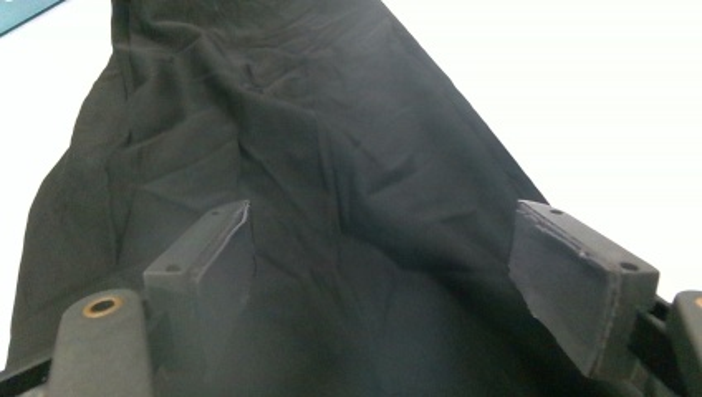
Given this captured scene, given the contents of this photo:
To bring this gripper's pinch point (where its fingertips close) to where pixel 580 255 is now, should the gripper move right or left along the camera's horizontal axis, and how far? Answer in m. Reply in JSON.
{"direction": "right", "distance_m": 0.036}

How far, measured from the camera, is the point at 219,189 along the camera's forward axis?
0.17m

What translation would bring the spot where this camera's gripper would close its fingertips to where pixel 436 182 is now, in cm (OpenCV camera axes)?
(2.6, -1.3, 3.2)

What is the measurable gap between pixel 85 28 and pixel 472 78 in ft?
1.05

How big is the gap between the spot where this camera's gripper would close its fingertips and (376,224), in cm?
2.1

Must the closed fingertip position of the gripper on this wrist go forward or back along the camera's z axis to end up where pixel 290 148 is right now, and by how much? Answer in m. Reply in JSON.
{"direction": "forward", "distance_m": 0.061}

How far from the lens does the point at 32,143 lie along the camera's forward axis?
22.9cm

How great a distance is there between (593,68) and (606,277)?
0.527ft

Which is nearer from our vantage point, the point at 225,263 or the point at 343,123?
the point at 225,263

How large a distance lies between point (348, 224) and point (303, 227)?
0.02 m

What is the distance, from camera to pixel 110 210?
17.1cm

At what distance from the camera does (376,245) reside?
131 mm

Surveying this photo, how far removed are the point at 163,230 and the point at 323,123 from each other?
0.09 m

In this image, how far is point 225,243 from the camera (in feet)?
0.26

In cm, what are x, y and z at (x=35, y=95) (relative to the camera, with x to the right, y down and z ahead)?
(-22.8, -7.5, 25.9)

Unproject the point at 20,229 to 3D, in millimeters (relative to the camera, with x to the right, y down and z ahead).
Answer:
(-175, 16, 189)

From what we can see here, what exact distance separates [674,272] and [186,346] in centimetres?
15.1

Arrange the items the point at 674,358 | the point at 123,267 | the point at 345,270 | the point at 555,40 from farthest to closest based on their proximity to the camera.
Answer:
the point at 555,40
the point at 123,267
the point at 345,270
the point at 674,358

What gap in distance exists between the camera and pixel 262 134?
0.595 ft

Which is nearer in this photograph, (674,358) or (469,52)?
(674,358)

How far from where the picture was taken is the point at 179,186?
0.17 m

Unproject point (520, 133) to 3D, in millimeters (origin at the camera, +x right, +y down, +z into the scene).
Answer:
(79, -30, 166)

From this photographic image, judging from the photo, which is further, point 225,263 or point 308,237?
point 308,237

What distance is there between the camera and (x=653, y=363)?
0.06 m

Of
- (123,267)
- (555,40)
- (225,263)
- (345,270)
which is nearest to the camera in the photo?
(225,263)

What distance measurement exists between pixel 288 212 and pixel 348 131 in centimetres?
4.9

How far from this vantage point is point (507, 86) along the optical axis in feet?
0.60
